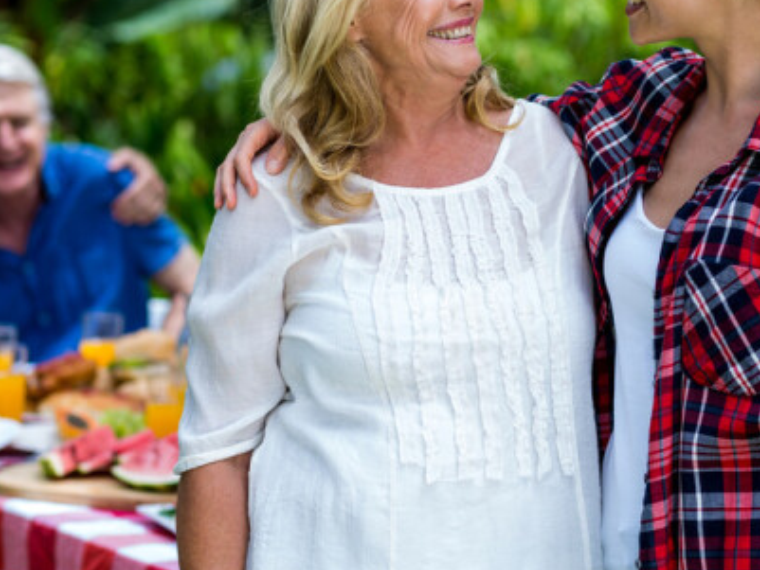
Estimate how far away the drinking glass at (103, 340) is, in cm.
394.9
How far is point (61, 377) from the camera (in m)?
3.72
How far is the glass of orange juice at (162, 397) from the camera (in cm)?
343.6
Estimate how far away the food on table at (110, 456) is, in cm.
309.8
